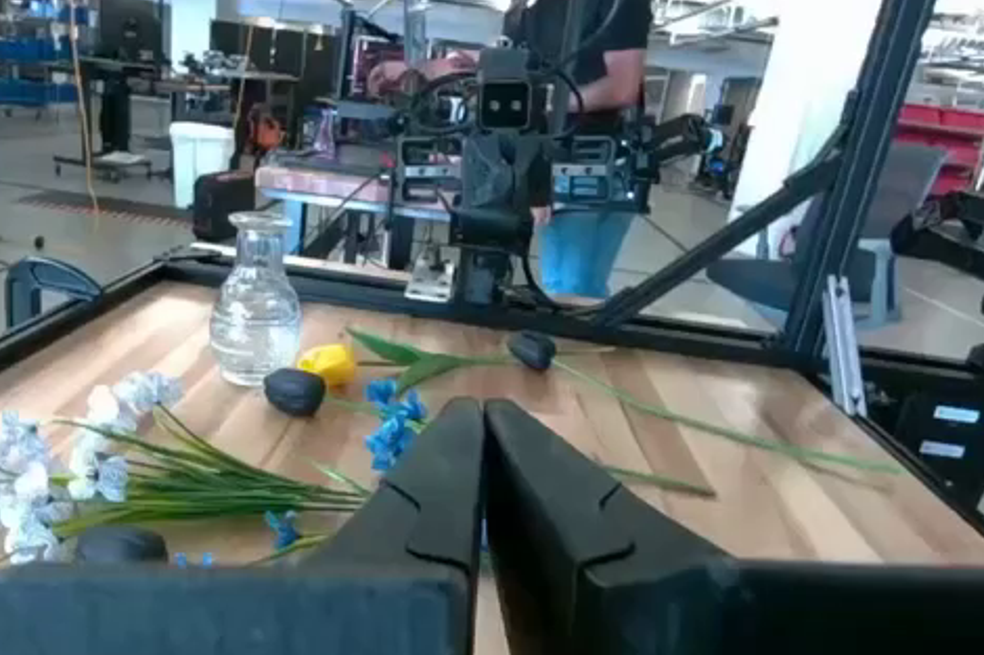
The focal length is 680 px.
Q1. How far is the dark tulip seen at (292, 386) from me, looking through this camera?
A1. 51 cm

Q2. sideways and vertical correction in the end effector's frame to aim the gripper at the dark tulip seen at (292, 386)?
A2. Left: 11 cm; down: 17 cm

